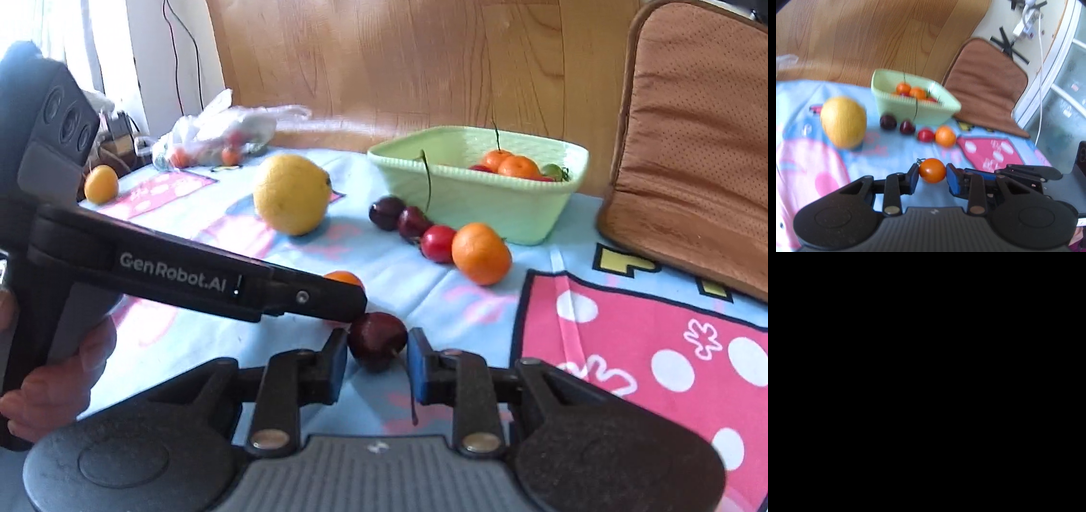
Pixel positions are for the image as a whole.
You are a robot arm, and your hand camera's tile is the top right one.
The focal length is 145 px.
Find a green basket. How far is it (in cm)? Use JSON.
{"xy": [913, 110], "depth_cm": 23.0}
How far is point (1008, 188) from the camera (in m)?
0.085
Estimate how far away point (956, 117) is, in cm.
34.9
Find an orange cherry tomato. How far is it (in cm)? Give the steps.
Location: (932, 170)
Edge pixels: (932, 158), (932, 183)
Size in the image = 183 - 158 = 25 px
True size ≈ 2.8 cm
Distance from the camera = focal length * true size / size in the image = 145 * 2.8 / 25 = 16.2 cm
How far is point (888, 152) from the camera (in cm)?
18.8
